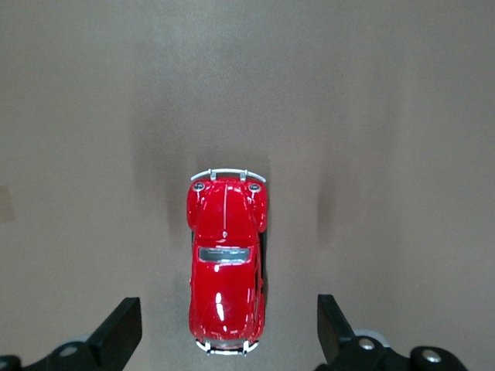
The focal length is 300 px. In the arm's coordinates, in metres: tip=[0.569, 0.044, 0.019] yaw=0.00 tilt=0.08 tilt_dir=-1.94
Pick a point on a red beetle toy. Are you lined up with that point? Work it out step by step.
Red beetle toy: pixel (225, 262)
Spot straight below the gripper: (231, 302)
Offset right in the image: about -0.002 m
Offset up in the image: about 0.025 m
Image right, in the arm's axes = (cos(yaw), sin(yaw)) = (cos(0.00), sin(0.00)) = (1.000, 0.000)
Image up, in the arm's axes = (-sin(yaw), cos(yaw)) = (0.000, 1.000)
Move = offset right * image right + offset up * image up = -0.002 * (1.000, 0.000) + 0.025 * (0.000, 1.000) = (-0.002, 0.025) m
Target = tip + move = (0.569, 0.044) + (-0.002, 0.025) = (0.567, 0.069) m
Length of the move = sqrt((-0.002)^2 + 0.025^2) = 0.025 m
Lined up (within 0.02 m)? 0.025 >= 0.02, so no
